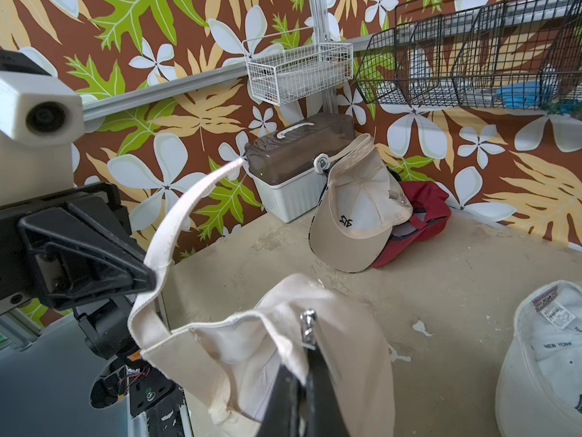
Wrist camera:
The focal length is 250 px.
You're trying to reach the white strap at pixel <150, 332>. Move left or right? Left, judging by the image.
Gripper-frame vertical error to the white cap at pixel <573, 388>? That's 9.2 in down, gripper frame.
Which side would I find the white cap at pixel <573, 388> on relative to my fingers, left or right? That's right.
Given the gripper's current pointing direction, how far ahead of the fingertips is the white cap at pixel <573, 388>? 5.1 in along the approach axis.
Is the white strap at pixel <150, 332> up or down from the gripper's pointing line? Move the gripper down.
